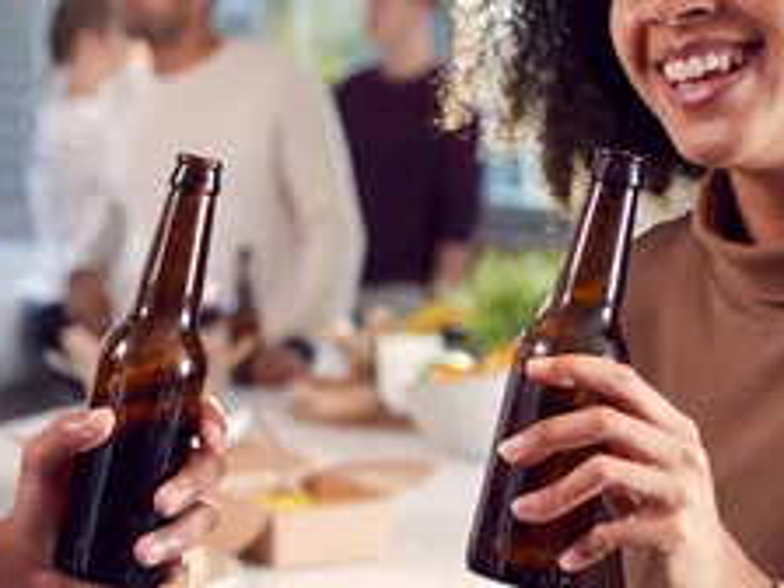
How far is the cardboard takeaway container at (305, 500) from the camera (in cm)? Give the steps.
Endpoints: (226, 451), (421, 484)
Real size ≈ 22.9 cm
Size in pixels = sqrt((421 - 226)^2 + (484 - 451)^2) = 198 px
Focal length ≈ 1860 px
Depth = focal length * real size / size in pixels = 1860 * 22.9 / 198 = 215.1 cm
